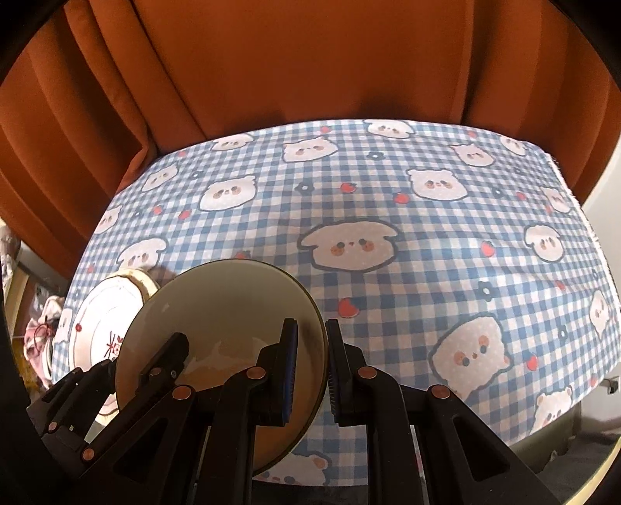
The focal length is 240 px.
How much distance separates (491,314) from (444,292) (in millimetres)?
68

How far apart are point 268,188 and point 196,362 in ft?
0.910

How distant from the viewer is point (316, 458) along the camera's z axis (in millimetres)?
169

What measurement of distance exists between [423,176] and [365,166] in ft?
0.319

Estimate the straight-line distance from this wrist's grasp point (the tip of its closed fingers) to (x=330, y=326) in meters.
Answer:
0.026

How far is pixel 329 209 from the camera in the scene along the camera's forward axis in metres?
0.315

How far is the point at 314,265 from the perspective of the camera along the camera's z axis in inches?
10.76

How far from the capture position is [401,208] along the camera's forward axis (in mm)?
303

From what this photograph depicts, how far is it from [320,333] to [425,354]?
0.164 m

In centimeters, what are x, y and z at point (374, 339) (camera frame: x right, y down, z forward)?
(6.5, 7.2, 22.3)

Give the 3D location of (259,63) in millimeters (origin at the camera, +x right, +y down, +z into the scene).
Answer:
(-92, -382, 322)

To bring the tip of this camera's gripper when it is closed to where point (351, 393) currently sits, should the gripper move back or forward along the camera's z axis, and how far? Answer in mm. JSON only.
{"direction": "back", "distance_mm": 59}

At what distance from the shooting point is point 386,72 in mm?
333

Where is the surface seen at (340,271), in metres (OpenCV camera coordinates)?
(0.035, 0.006, 0.265)

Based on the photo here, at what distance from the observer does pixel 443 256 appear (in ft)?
0.848

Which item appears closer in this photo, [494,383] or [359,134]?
[494,383]

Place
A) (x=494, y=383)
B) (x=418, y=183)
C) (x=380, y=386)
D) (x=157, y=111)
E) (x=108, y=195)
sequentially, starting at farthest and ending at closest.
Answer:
(x=108, y=195) > (x=157, y=111) > (x=418, y=183) > (x=494, y=383) > (x=380, y=386)

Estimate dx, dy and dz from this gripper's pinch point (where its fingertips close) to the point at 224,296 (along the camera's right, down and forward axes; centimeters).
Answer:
(-5.4, -1.8, 1.3)

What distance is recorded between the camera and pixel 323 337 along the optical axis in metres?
0.101

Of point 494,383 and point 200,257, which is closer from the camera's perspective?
point 494,383

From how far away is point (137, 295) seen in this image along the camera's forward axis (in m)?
0.219

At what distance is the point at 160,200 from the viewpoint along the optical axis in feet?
1.269

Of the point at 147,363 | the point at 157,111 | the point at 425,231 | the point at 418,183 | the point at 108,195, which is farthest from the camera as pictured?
the point at 108,195

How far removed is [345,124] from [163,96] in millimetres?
393

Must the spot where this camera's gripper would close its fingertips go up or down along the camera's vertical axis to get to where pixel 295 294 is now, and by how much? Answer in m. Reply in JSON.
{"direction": "up", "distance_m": 0.022}

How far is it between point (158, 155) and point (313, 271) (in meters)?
0.546

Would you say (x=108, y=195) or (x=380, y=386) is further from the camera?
(x=108, y=195)
